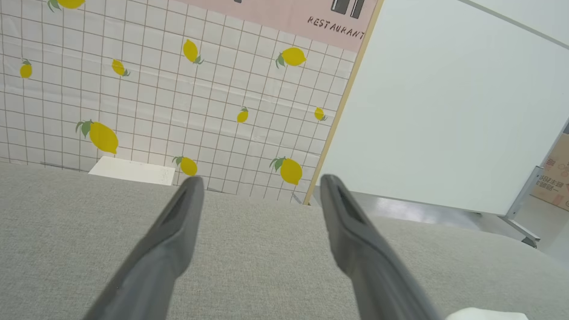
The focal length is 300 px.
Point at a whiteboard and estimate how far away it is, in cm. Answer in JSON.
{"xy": [467, 91], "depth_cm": 109.4}
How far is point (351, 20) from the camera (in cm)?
78.3
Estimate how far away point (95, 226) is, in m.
0.30
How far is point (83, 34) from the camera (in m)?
0.73
